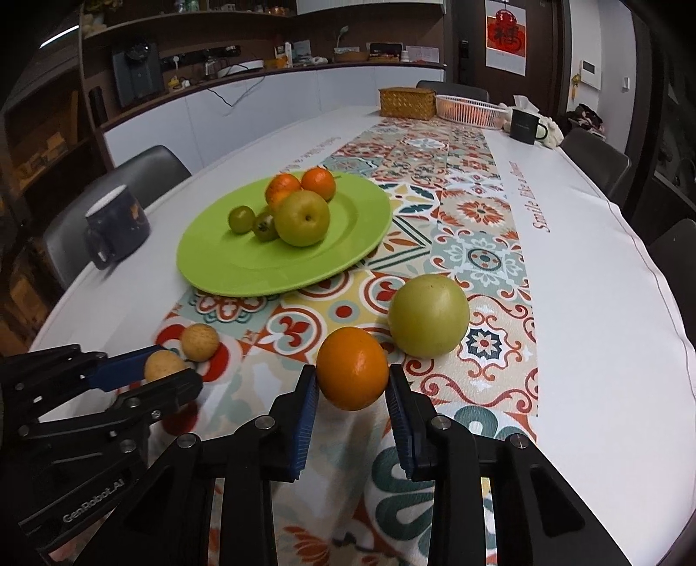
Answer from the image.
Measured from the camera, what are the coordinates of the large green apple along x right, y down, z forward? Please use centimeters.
[4.0, 0.8, 13.4]

